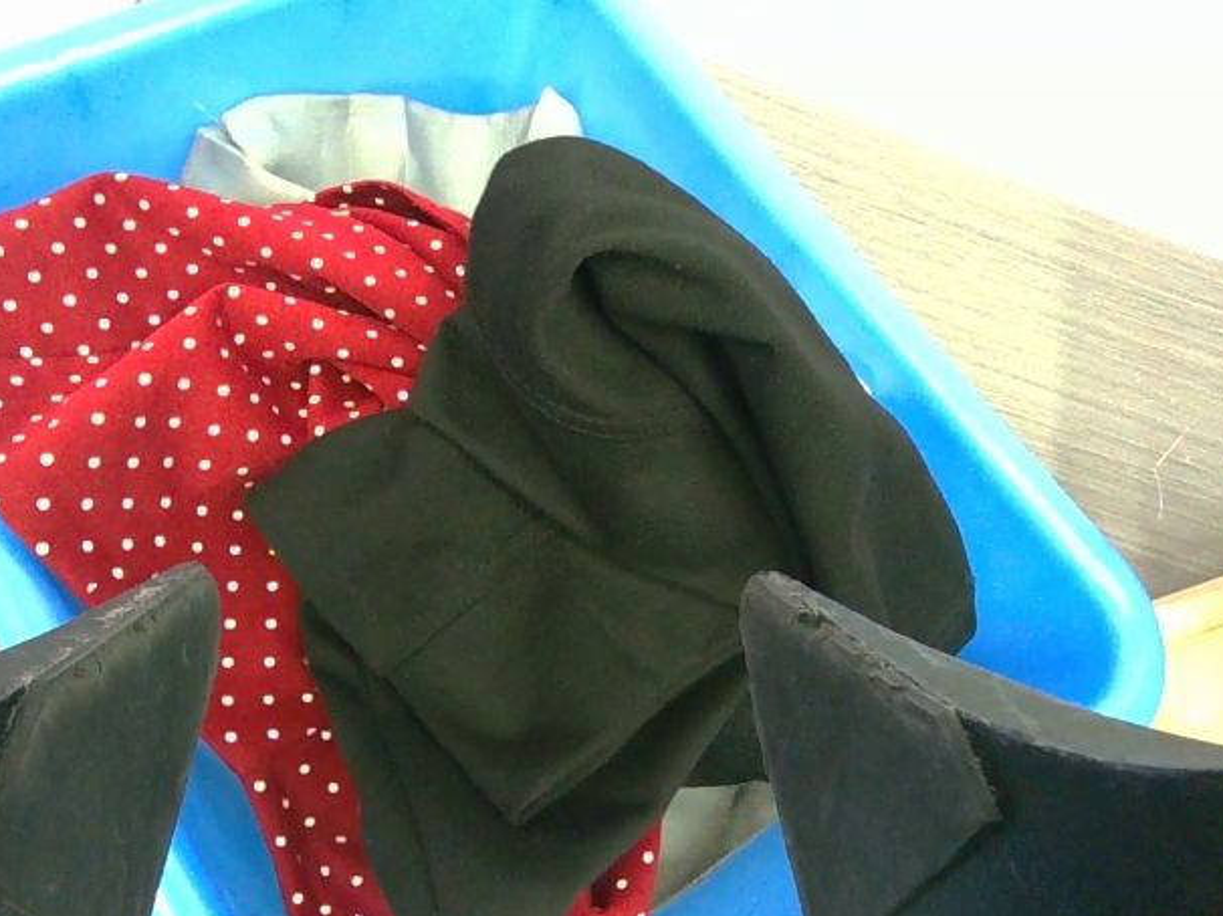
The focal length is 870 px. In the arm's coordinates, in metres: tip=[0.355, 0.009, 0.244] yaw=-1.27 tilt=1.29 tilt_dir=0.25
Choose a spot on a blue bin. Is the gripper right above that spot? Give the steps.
Blue bin: at (85, 101)
Going straight down, the gripper lands at: (421, 704)
Error right in the picture ≈ -0.125 m
Error up in the picture ≈ 0.203 m
Picture right, in the arm's axes = (cos(yaw), sin(yaw)) = (cos(-1.27), sin(-1.27)) = (0.296, -0.955)
Picture up, in the arm's axes = (-sin(yaw), cos(yaw)) = (0.955, 0.296)
Move = error right × picture right + error up × picture up = -0.125 × (0.296, -0.955) + 0.203 × (0.955, 0.296) = (0.157, 0.179) m
New position = tip + move = (0.355, 0.009) + (0.157, 0.179) = (0.512, 0.188) m
Length of the move = √(0.157² + 0.179²) = 0.238 m
Lined up (within 0.02 m)? 0.238 ≥ 0.02, so no
